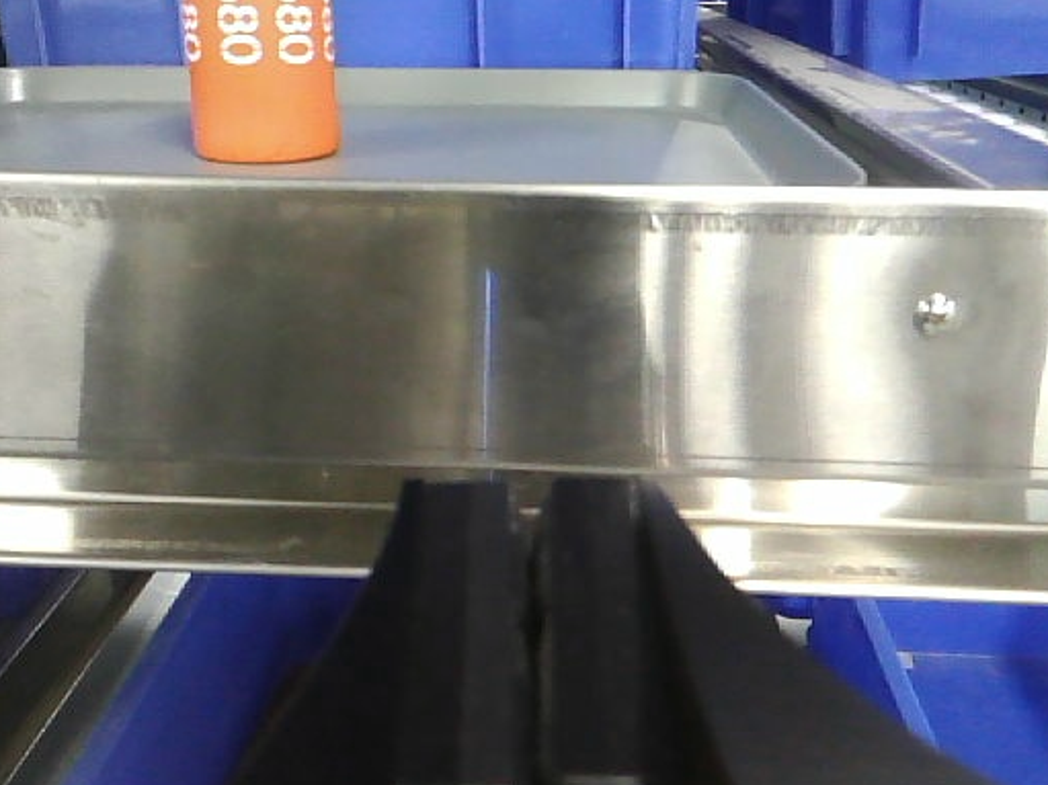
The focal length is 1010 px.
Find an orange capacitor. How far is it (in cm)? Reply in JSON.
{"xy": [255, 25], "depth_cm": 30.5}
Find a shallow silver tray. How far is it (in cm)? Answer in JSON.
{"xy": [540, 119], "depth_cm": 41.6}
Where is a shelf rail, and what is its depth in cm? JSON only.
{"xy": [519, 318], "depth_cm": 20.7}
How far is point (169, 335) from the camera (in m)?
0.225
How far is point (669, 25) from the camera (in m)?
0.464
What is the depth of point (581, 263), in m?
0.201
